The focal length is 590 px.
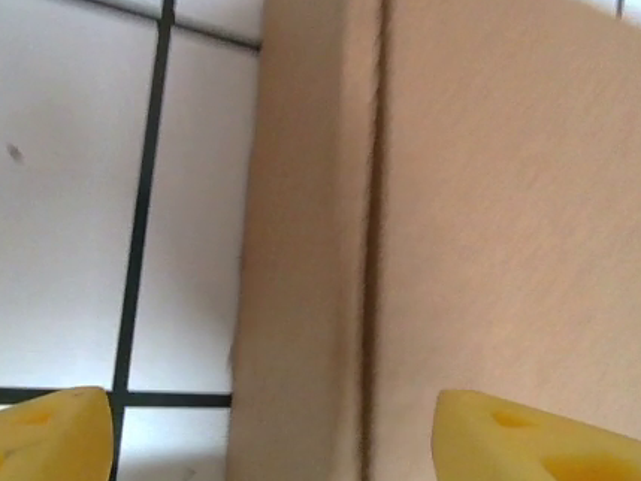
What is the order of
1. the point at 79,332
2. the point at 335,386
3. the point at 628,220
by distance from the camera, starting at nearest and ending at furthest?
the point at 335,386 → the point at 79,332 → the point at 628,220

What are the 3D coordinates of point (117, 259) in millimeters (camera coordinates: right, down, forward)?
(-51, 5, 145)

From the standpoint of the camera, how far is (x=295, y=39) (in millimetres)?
151

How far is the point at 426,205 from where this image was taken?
132 mm

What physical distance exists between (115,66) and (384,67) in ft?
0.230

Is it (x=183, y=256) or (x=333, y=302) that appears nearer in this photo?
(x=333, y=302)

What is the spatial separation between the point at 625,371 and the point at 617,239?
0.034 metres

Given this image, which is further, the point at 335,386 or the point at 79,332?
the point at 79,332

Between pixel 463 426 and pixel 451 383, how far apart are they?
0.047 meters

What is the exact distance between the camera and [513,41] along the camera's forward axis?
0.149 meters

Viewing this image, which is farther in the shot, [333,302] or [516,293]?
[516,293]

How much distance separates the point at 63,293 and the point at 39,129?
41 millimetres

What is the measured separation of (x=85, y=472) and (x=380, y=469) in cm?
6.0

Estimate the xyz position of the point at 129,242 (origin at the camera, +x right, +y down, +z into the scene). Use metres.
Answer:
(-0.049, 0.001, 0.147)

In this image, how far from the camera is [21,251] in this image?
0.134m

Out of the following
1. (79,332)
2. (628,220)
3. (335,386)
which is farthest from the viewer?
(628,220)

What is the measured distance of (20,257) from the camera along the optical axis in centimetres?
13.3

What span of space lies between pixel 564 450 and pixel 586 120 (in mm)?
109

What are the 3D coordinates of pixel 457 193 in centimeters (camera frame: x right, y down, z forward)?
(3.1, -1.1, 13.7)

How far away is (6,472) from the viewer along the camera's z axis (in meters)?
0.065

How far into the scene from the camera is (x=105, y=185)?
0.145m

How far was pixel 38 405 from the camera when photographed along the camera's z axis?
0.268 ft

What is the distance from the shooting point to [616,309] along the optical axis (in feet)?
0.531
